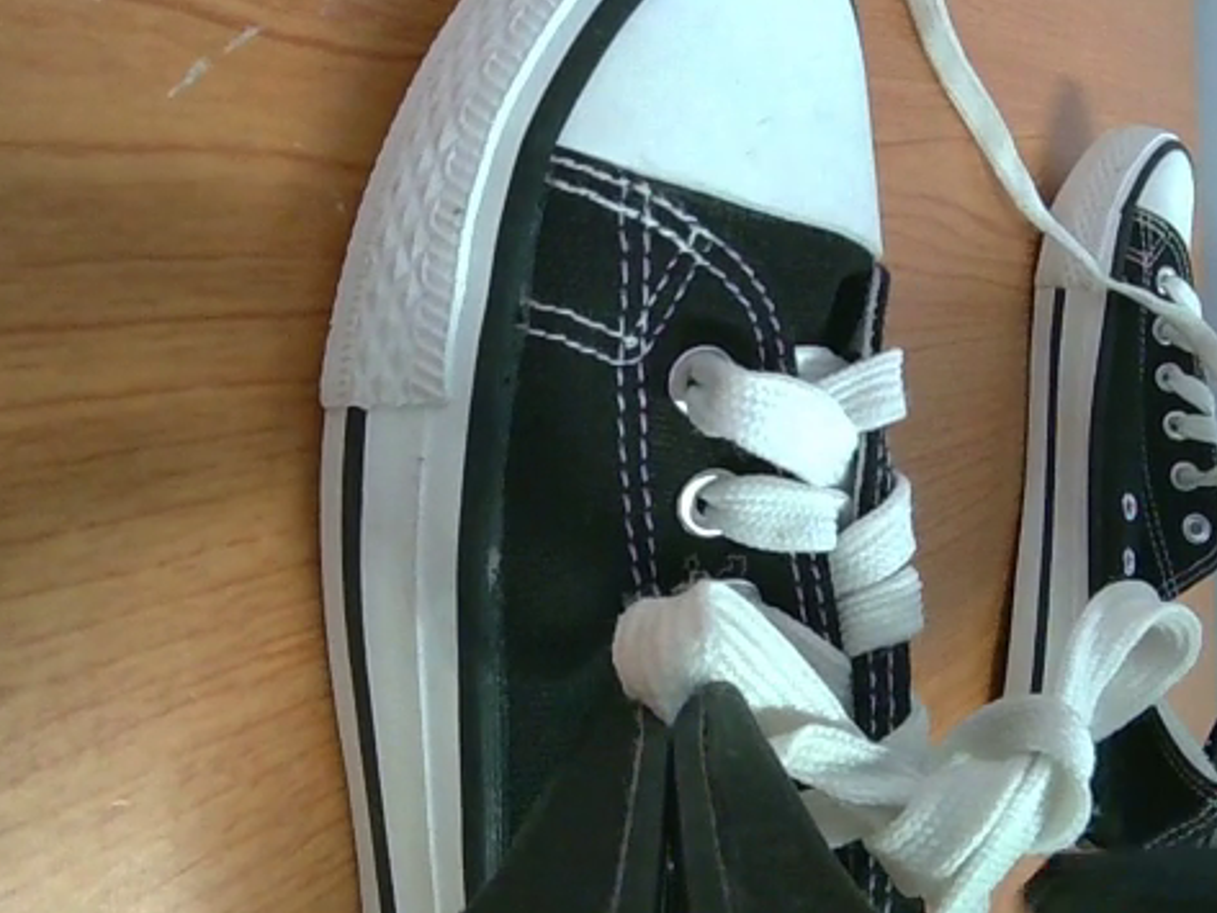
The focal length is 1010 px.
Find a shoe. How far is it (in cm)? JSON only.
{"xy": [613, 271], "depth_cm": 12.3}
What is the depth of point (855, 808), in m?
0.12
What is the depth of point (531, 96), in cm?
12.1
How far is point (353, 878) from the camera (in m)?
0.13
